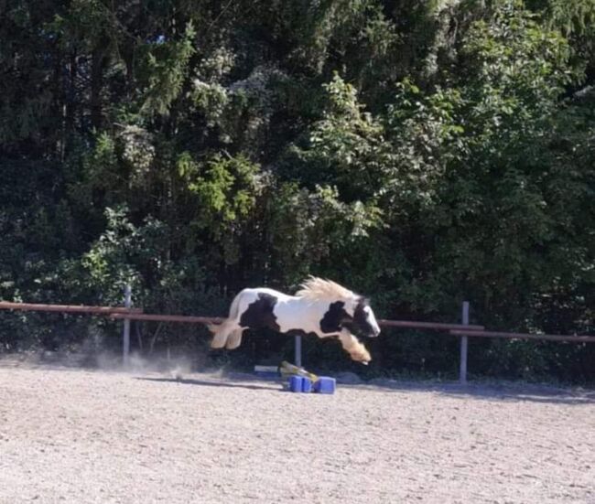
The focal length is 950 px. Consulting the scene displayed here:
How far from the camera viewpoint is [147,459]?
27.0 ft

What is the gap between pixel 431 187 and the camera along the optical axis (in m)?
15.7

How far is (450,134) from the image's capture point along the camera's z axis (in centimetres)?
1598

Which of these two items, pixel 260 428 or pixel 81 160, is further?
pixel 81 160

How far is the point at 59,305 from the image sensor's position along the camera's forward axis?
16781mm

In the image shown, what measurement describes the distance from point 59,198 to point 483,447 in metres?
11.2

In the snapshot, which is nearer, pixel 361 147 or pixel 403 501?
pixel 403 501

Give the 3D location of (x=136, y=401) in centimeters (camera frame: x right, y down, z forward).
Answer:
(-190, 176, 1126)

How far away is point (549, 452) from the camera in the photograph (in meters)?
9.30

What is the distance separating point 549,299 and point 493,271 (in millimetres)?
1711

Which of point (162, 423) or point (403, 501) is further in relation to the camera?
point (162, 423)

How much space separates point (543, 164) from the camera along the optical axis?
51.2 ft

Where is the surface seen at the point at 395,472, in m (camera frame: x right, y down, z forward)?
(0.84, 1.88, 8.15)

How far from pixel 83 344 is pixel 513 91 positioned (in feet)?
28.6

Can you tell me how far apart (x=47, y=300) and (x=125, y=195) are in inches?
91.1

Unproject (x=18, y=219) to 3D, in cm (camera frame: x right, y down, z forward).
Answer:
(-516, -59, 1767)

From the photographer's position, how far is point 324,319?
13523 mm

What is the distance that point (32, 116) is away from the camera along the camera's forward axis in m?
17.4

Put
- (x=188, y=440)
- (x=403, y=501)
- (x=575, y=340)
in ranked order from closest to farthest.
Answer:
(x=403, y=501) < (x=188, y=440) < (x=575, y=340)

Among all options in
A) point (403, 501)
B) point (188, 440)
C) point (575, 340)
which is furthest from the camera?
point (575, 340)

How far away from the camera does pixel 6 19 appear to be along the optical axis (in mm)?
17156

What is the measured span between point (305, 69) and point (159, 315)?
5.15 metres

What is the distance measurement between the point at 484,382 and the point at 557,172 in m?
3.61
